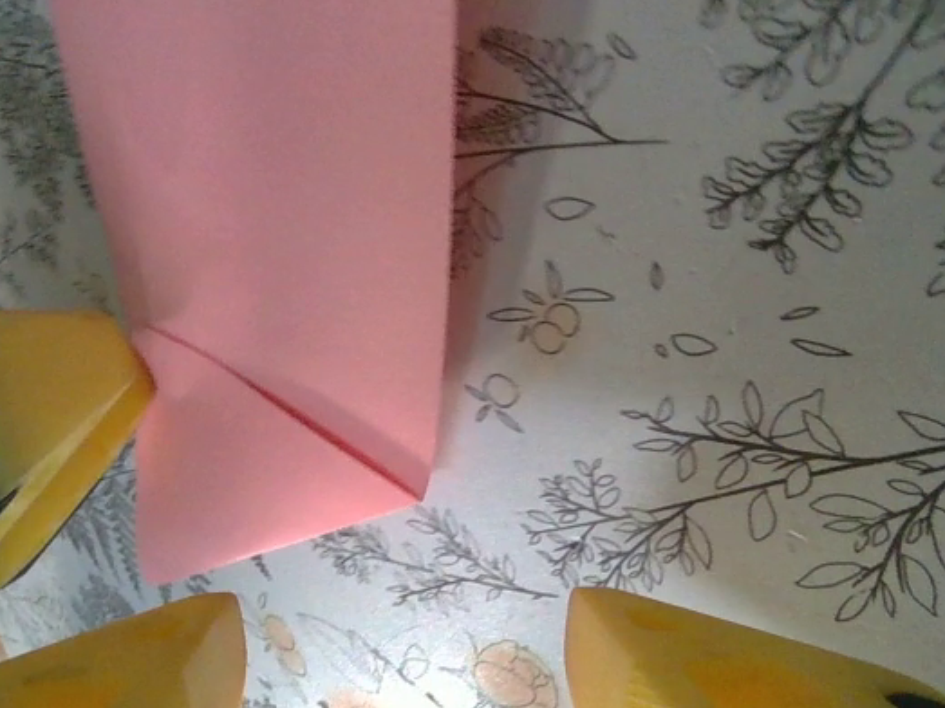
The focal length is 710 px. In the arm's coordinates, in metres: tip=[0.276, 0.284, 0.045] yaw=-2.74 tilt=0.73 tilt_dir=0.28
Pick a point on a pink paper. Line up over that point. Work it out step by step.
Pink paper: at (261, 69)
Spot straight below the gripper: (529, 524)
Gap right in the picture ≈ -0.048 m
Gap up in the picture ≈ 0.070 m
Picture right, in the arm's axes = (cos(yaw), sin(yaw)) = (cos(-2.74), sin(-2.74)) = (-0.920, -0.391)
Picture up, in the arm's axes = (-sin(yaw), cos(yaw)) = (0.391, -0.920)
Move = gap right × picture right + gap up × picture up = -0.048 × (-0.920, -0.391) + 0.070 × (0.391, -0.920) = (0.072, -0.046) m
New position = tip + move = (0.276, 0.284) + (0.072, -0.046) = (0.348, 0.238) m
Length of the move = √(0.072² + (-0.046)²) = 0.085 m
Lined up before moving (within 0.02 m)? 0.085 ≥ 0.02, so no
